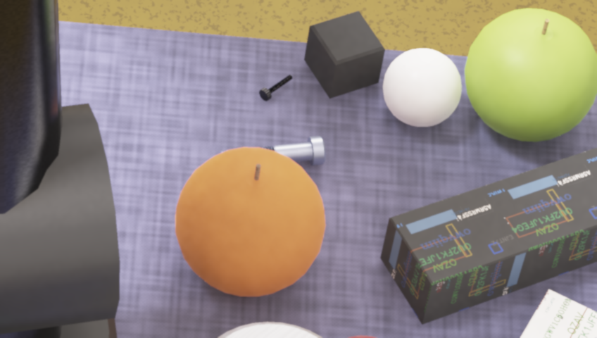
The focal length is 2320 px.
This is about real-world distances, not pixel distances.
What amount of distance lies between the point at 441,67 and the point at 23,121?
0.325 meters

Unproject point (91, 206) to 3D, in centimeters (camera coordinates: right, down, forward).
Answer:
(-9.0, 1.6, 100.9)

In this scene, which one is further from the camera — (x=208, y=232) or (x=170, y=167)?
(x=170, y=167)

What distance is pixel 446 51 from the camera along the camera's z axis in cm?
213.5

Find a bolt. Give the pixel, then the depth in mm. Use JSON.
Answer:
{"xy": [267, 92], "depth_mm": 1264}

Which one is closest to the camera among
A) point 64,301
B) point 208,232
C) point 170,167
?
point 64,301

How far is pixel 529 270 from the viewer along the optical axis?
3.915 feet

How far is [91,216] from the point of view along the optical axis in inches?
39.71

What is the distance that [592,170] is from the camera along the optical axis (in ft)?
3.986

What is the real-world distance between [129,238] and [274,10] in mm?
965

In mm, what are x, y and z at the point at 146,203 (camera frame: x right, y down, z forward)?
(-80, 18, 1215)

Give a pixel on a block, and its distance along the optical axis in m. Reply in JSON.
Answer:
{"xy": [344, 54], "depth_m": 1.255}

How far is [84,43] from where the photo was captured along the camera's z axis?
50.43 inches

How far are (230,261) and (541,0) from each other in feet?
3.616

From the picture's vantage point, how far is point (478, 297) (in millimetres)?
1190

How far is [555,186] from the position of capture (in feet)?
3.954

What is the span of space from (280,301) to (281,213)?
65 millimetres

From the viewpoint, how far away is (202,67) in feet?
4.197
